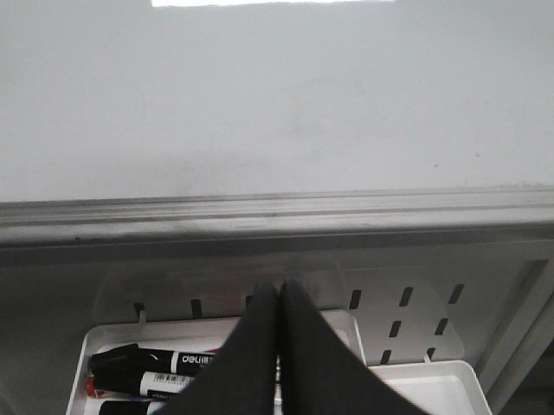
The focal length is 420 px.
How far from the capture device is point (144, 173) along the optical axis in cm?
20.2

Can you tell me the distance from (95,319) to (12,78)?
0.19 meters

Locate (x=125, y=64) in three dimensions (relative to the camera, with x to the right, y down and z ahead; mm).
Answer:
(-74, -64, 204)

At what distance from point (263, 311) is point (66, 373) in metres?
0.34

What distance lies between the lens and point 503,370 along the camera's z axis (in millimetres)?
404

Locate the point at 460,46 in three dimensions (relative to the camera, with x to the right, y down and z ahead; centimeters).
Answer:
(9.1, -7.7, 21.6)

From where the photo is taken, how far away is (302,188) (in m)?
0.21

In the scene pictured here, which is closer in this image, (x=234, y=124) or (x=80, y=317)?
(x=234, y=124)

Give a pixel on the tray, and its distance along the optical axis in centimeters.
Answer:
(415, 379), 38.7 centimeters

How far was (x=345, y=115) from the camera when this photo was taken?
21.1cm

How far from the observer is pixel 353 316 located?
0.33 m

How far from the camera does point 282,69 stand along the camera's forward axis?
0.21 metres

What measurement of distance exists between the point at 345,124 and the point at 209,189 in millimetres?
74

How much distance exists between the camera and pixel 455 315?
1.146 ft

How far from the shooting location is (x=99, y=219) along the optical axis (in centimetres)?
19.6

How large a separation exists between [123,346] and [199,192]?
6.69 inches

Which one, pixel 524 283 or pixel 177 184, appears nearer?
pixel 177 184

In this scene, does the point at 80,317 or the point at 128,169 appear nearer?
the point at 128,169
